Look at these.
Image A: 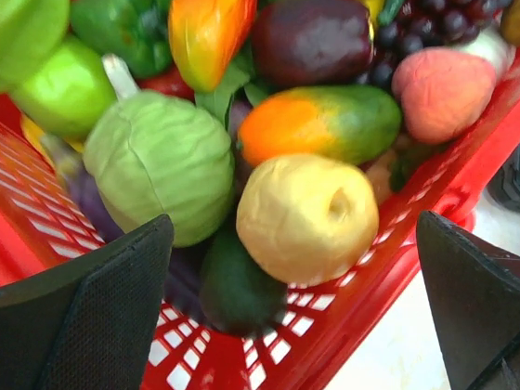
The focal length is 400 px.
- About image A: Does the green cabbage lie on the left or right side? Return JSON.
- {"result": "left"}
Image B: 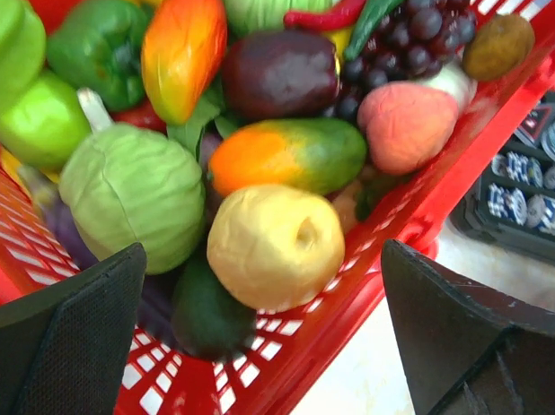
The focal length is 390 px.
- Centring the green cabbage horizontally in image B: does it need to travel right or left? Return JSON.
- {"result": "right"}
